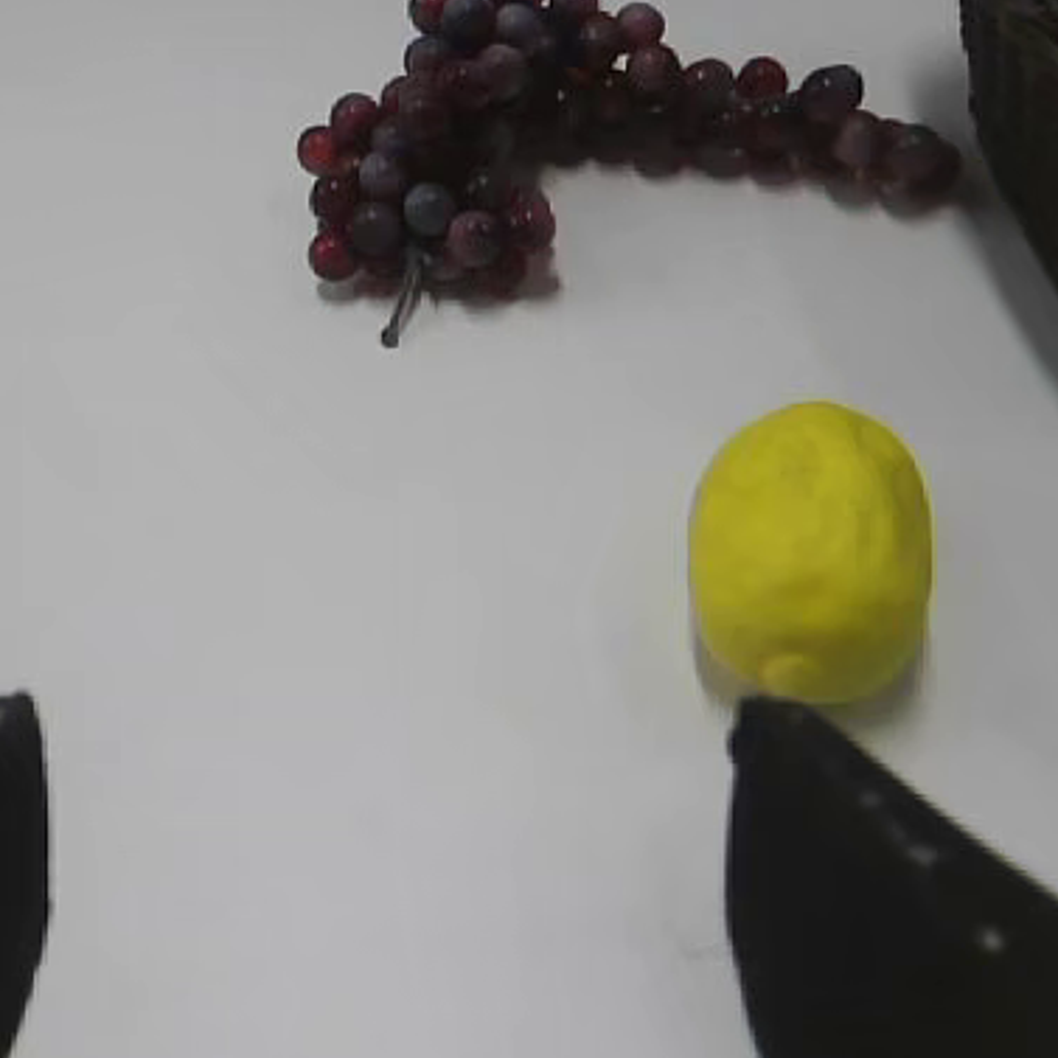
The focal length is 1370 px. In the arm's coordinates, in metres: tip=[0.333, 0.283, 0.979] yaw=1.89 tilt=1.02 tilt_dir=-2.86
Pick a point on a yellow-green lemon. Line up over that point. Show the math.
Yellow-green lemon: at (809, 551)
Where the gripper would land: below the image
Offset right in the image ≈ 0.114 m
Offset up in the image ≈ 0.136 m
Image right, in the arm's axes = (cos(yaw), sin(yaw)) = (cos(1.89), sin(1.89)) = (-0.314, 0.949)
Image up, in the arm's axes = (-sin(yaw), cos(yaw)) = (-0.949, -0.314)
Move = offset right × image right + offset up × image up = 0.114 × (-0.314, 0.949) + 0.136 × (-0.949, -0.314) = (-0.165, 0.065) m
Target = tip + move = (0.333, 0.283) + (-0.165, 0.065) = (0.168, 0.348) m
Distance to move = √((-0.165)² + 0.065²) = 0.177 m
Lined up before the move (within 0.02 m)? 0.177 ≥ 0.02, so no
